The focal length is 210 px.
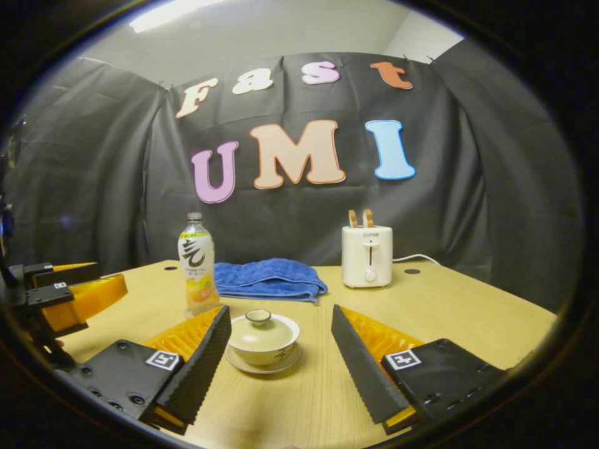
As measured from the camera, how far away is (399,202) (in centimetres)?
73.1

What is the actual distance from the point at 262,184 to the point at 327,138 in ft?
1.22

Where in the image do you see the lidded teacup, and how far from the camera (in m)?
(263,340), 0.183 m

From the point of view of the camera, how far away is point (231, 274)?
55.2 cm

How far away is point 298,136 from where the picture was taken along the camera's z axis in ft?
2.72

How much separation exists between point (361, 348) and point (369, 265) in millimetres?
423

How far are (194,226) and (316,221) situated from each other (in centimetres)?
55.9

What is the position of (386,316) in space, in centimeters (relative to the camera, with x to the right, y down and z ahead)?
(16.9, 19.6, 32.0)

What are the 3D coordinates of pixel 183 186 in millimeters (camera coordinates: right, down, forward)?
(-614, -238, 929)

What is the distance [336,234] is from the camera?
2.649ft

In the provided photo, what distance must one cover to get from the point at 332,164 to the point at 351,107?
0.36m

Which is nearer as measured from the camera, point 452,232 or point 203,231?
point 203,231

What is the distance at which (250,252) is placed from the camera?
876mm

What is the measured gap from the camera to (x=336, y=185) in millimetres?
802

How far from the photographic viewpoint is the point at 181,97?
0.97 meters

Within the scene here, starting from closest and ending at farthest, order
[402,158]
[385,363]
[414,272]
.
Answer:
[385,363], [414,272], [402,158]

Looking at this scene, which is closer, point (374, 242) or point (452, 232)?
point (374, 242)

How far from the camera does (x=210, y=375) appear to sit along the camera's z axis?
7.1cm
